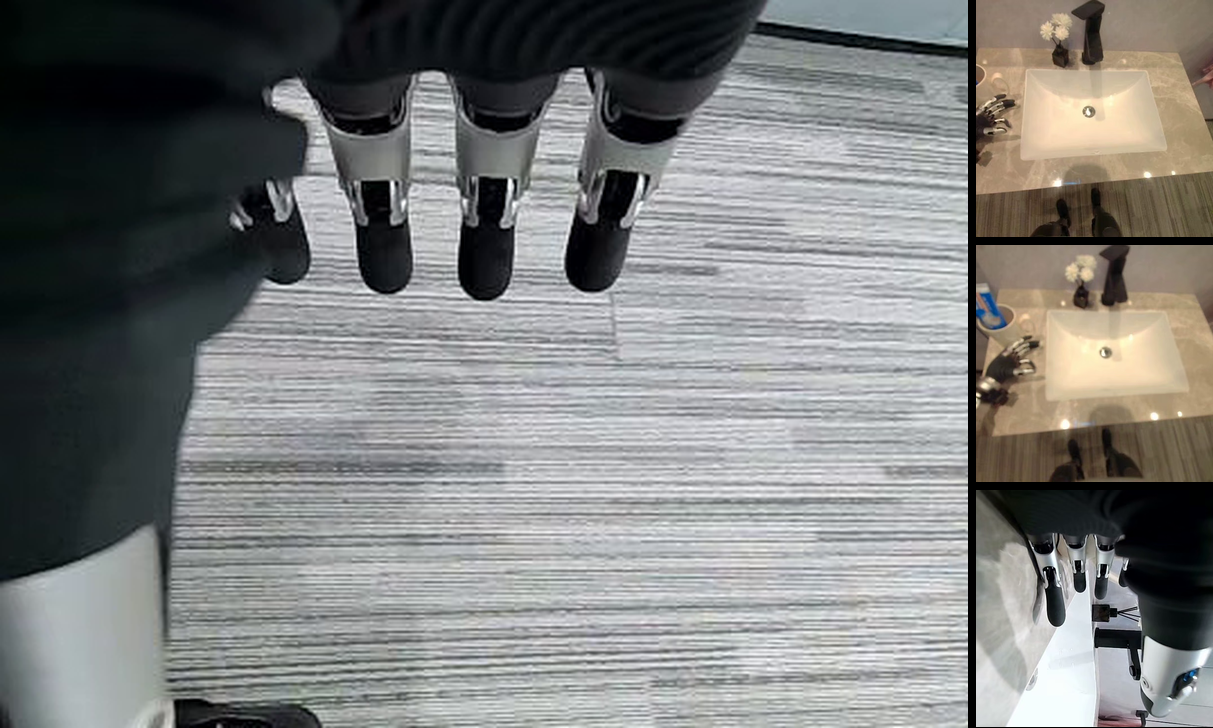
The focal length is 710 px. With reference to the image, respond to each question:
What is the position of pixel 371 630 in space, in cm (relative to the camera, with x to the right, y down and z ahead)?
(-9.8, 22.8, 58.8)

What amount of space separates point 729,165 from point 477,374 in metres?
0.401

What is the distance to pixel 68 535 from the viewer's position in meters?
0.059

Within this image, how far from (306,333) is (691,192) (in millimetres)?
457

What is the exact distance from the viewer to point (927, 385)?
2.615ft

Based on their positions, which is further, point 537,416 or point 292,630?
point 537,416

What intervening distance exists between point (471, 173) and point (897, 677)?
0.717 meters

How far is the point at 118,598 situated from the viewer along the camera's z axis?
0.065 metres

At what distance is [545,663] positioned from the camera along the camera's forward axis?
1.984 feet

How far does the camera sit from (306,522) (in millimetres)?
612

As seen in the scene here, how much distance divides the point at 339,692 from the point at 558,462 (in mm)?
285

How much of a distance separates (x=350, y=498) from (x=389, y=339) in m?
0.160

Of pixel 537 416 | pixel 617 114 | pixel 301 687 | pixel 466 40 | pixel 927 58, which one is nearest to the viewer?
pixel 466 40

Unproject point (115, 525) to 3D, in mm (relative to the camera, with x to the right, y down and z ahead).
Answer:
(-34, 15, 63)

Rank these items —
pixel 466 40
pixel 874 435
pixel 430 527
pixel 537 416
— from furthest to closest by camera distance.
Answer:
pixel 874 435, pixel 537 416, pixel 430 527, pixel 466 40

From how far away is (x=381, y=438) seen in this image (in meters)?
0.654

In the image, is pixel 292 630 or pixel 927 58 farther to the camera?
pixel 927 58

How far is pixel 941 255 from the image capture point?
0.868 meters

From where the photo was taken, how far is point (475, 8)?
86 mm

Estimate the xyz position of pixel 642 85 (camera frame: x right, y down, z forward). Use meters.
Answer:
(0.022, -0.039, 0.106)

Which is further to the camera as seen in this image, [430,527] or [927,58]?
[927,58]

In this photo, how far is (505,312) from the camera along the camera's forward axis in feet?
2.386

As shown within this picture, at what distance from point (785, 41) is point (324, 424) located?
2.451 ft
